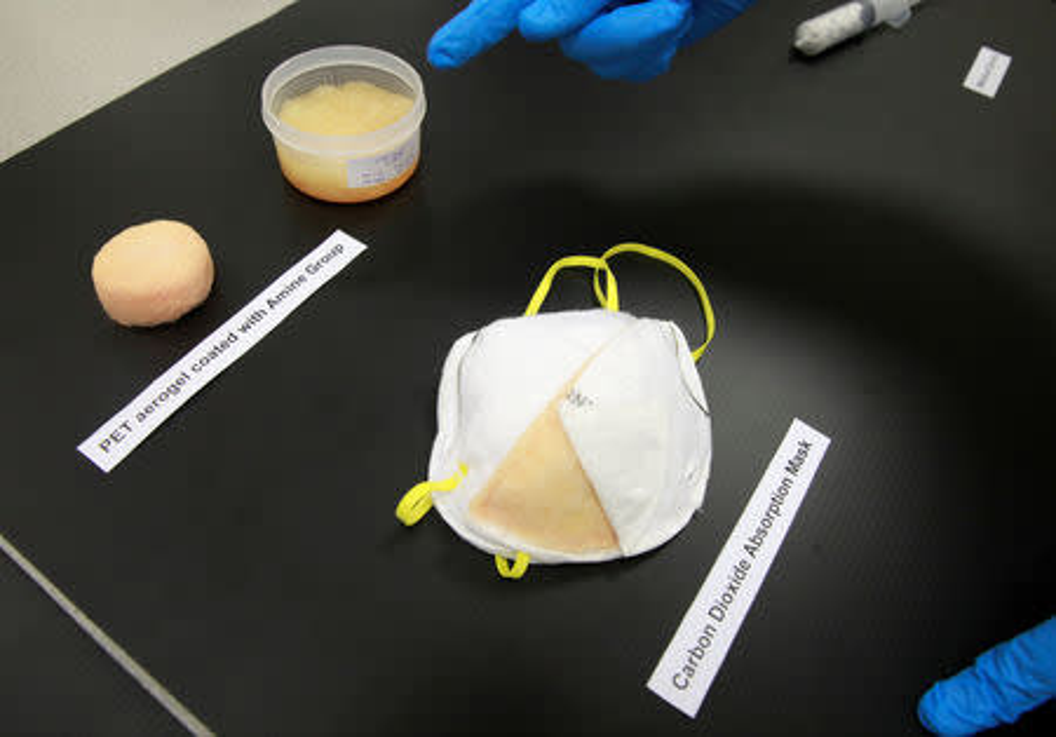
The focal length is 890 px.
Planning a pinch grasp: is the beige aerogel patch on mask at 545,491 narrower than the 10 cm finger gap? Answer yes or no.
yes
Length of the straight line joining the white label card at 738,573 and the plastic container at 346,153, in centimeters? Roughly is fine.
The direct distance between the white label card at 738,573 and the plastic container at 346,153 works out to 28 cm.
the round beige aerogel disc how wide
(Unit: centimeters) Roughly is fine.
The round beige aerogel disc is roughly 6 cm across.
Planning a pinch grasp on the white face mask at 571,430: how wide is it, in centimeters? Roughly is fine.
The estimated width of the white face mask at 571,430 is 12 cm.
Could you tell me how long the white label card at 738,573 is in the real world, in centimeters? Roughly is fine.
The physical length of the white label card at 738,573 comes to roughly 14 cm.
